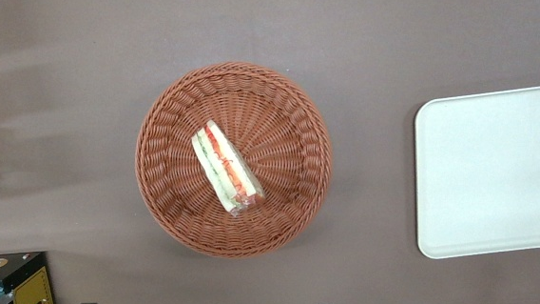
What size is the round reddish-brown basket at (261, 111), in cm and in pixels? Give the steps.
True size ≈ 29.0 cm
Edges: (164, 229), (302, 91)
Size in the image = √((302 - 164)² + (229 - 91)²) = 195 px
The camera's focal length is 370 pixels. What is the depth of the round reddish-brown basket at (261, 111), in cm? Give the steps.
Distance = focal length · true size / size in the image = 370 · 29.0 / 195 = 55.0 cm
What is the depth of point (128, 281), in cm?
65.2
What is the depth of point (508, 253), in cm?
62.8
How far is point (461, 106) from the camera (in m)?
0.577
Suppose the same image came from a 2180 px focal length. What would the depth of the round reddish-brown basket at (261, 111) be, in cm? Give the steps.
Distance = focal length · true size / size in the image = 2180 · 29.0 / 195 = 324.2 cm
